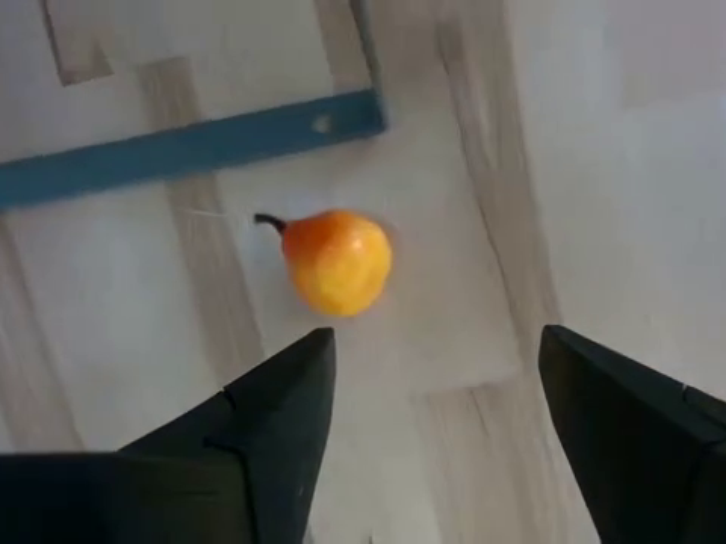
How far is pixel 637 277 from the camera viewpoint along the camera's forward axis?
157 millimetres

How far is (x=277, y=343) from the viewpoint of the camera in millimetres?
171

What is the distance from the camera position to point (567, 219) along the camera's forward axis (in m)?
0.157

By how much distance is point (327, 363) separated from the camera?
0.315 ft

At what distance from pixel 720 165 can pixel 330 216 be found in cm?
12.8

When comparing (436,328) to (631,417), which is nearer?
(631,417)

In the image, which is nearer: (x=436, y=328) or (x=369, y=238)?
(x=369, y=238)

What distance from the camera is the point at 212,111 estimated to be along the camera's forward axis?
0.544 feet

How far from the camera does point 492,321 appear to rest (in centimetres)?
16.3

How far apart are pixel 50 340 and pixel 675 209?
0.217 meters

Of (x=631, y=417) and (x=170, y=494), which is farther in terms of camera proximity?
(x=631, y=417)

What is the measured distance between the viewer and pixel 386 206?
16.3 centimetres

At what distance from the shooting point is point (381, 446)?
17.1 cm

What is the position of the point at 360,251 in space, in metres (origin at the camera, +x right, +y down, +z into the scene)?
(0.000, -0.006, 0.139)

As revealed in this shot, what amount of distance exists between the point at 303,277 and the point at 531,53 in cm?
10.1

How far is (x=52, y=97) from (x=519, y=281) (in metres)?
0.167

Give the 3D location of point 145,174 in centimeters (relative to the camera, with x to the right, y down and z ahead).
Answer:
(-7.2, -3.3, 17.0)

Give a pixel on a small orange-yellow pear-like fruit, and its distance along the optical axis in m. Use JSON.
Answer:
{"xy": [336, 260], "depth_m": 0.138}
